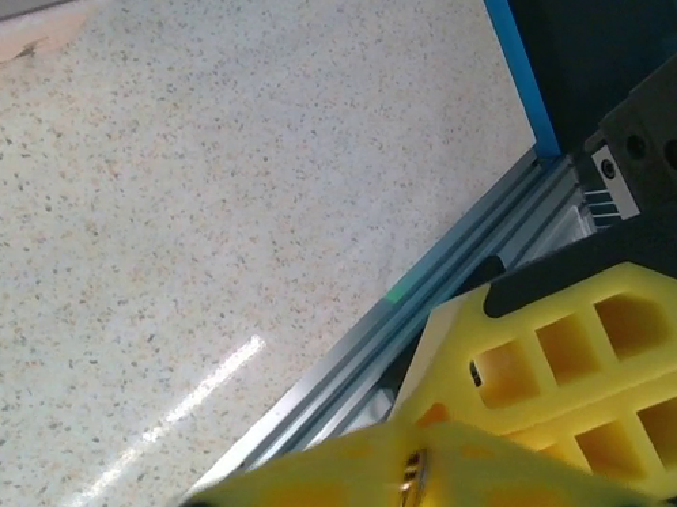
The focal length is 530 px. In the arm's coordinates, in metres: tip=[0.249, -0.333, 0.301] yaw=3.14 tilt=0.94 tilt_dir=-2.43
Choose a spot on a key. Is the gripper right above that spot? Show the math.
Key: pixel (411, 481)
Spot straight below the gripper: (416, 446)
Gap right in the picture ≈ 0.000 m
Gap up in the picture ≈ -0.006 m
Picture right, in the arm's axes = (cos(yaw), sin(yaw)) = (cos(3.14), sin(3.14)) = (-1.000, 0.002)
Picture up, in the arm's axes = (-sin(yaw), cos(yaw)) = (-0.002, -1.000)
Move = gap right · picture right + gap up · picture up = 0.000 · (-1.000, 0.002) + (-0.006) · (-0.002, -1.000) = (0.000, 0.006) m
Goal = tip + move = (0.249, -0.333) + (0.000, 0.006) = (0.249, -0.327) m
Distance to move = √(0.000² + 0.006²) = 0.006 m
Lined up (within 0.02 m)? 0.006 < 0.02, so yes
